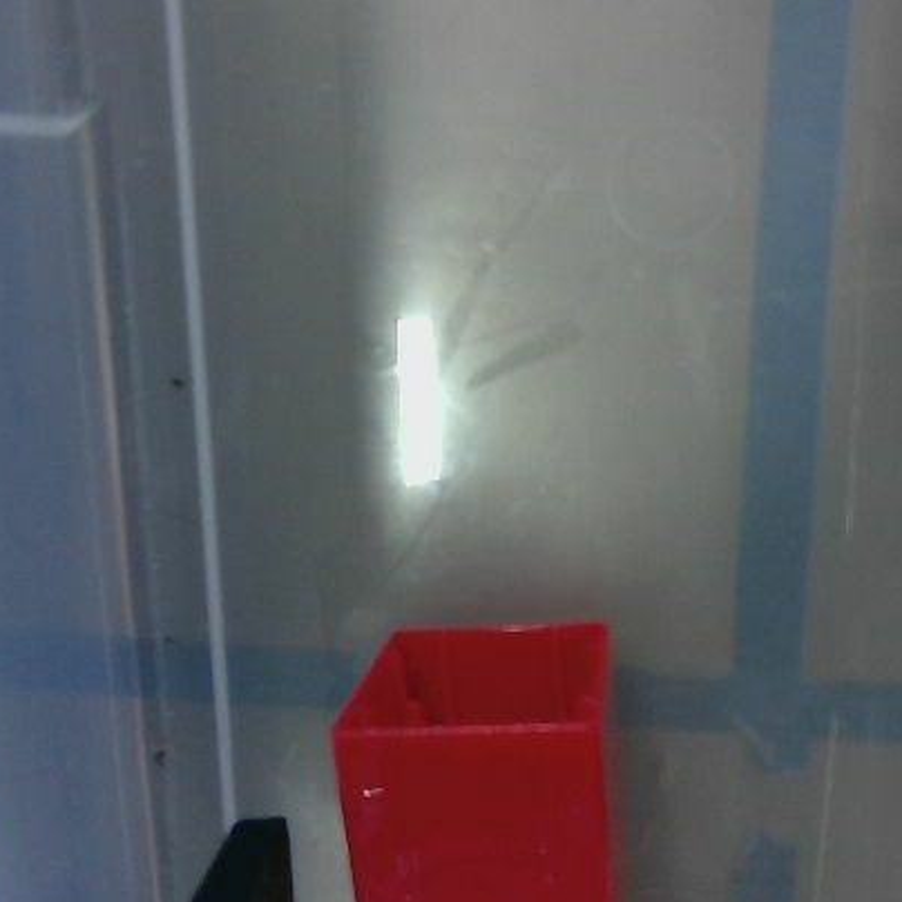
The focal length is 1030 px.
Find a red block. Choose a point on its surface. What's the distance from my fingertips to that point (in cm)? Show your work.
Where the fingertips would meet: pixel (599, 836), depth ≈ 16.0 cm
Red block: pixel (481, 811), depth ≈ 11.8 cm
Ahead = object depth - fingertip depth = 11.8 - 16.0 = -4.2 cm
Right of the fingertips ≈ -1.7 cm
Down from the fingertips ≈ -1.8 cm
Straight-line distance = sqrt(ahead^2 + right^2 + down^2) = sqrt((-4.2)^2 + (-1.7)^2 + (-1.8)^2) = 4.9 cm
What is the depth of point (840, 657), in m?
0.148
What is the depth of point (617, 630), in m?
0.150
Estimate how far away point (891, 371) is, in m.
0.138
